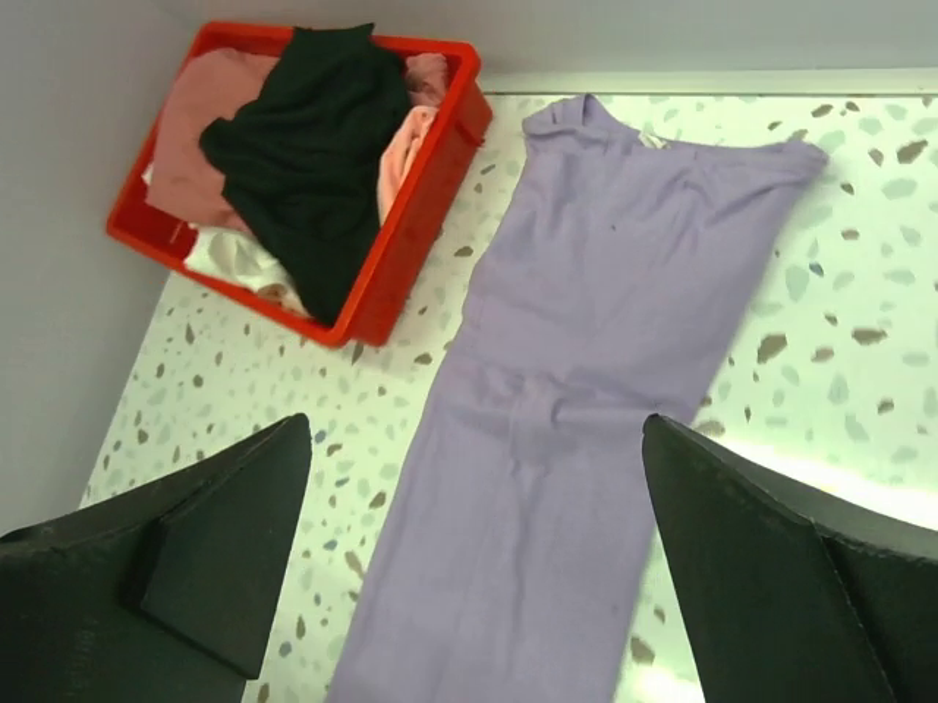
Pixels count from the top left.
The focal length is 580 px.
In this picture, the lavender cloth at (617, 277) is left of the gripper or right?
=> The lavender cloth at (617, 277)? right.
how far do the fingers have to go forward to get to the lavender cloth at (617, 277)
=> 10.4 in in the pointing direction.
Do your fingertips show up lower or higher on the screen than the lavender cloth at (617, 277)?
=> In the picture, the fingertips appear lower than the lavender cloth at (617, 277).
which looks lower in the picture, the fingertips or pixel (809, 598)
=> Pixel (809, 598) is lower in the picture.
